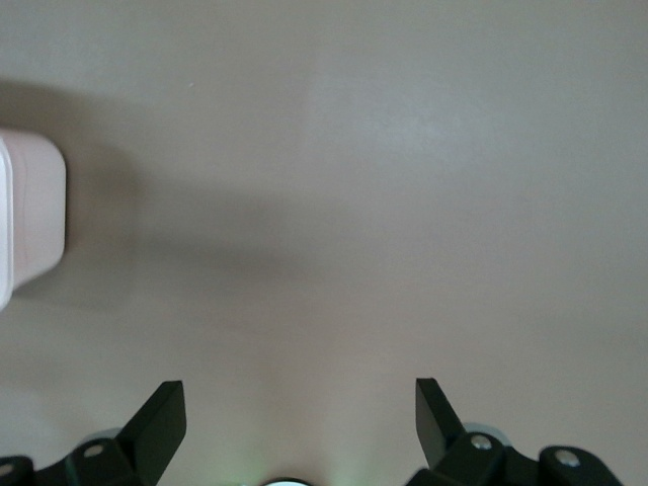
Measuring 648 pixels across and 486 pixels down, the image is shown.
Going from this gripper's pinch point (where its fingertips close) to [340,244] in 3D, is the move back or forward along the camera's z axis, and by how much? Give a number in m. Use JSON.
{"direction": "forward", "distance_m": 0.397}

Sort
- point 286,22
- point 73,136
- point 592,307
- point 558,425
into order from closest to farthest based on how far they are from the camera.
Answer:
1. point 286,22
2. point 73,136
3. point 592,307
4. point 558,425

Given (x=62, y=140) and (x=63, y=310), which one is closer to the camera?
(x=62, y=140)

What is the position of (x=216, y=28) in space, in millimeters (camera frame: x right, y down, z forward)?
(-142, -277, 499)

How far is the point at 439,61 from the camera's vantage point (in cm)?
50.2

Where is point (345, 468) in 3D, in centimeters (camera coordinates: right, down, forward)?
(3.2, 37.2, 64.8)

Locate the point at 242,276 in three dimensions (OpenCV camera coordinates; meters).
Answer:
(-0.123, 0.047, 0.575)

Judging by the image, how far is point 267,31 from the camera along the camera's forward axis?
1.635 ft

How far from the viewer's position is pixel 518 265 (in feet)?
1.843

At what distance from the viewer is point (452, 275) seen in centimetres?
56.7

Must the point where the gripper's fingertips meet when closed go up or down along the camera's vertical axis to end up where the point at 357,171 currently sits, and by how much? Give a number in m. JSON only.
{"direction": "up", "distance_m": 0.160}

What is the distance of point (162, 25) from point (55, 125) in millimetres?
201

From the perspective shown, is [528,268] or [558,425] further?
[558,425]

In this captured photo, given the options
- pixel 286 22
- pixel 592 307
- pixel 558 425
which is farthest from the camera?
pixel 558 425

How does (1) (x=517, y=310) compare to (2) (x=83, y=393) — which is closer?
(1) (x=517, y=310)

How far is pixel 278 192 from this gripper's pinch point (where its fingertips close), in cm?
40.8

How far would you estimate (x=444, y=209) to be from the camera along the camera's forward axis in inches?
21.47

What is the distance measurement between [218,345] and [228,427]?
0.482ft

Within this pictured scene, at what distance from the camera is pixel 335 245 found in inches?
22.08

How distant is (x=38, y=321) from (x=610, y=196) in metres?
0.858

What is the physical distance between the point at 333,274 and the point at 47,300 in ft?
1.436

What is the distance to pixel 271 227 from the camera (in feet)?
1.827

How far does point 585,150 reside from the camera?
0.523m

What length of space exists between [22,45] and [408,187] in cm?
54.2

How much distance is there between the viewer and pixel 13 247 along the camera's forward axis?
0.430 meters

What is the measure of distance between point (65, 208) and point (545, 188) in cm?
66.6

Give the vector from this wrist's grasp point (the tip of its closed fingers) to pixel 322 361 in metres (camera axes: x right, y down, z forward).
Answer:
(0.004, 0.121, 0.440)
